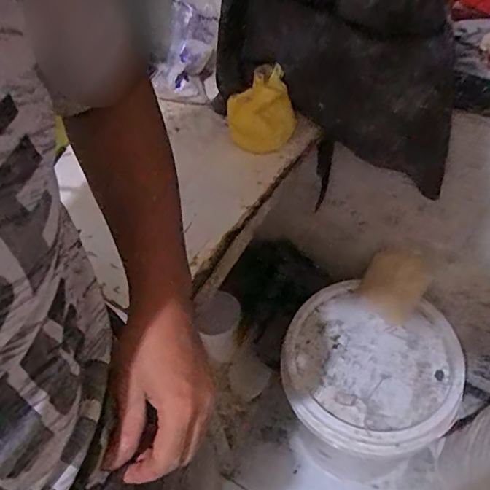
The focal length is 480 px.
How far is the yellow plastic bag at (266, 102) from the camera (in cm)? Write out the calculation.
Opposite edges: (261, 65), (261, 154)
Physical span ≈ 12.3 cm
Span in the image = 154 - 65 = 89 px
Depth = focal length · physical span / span in the image = 480 · 12.3 / 89 = 66.3 cm
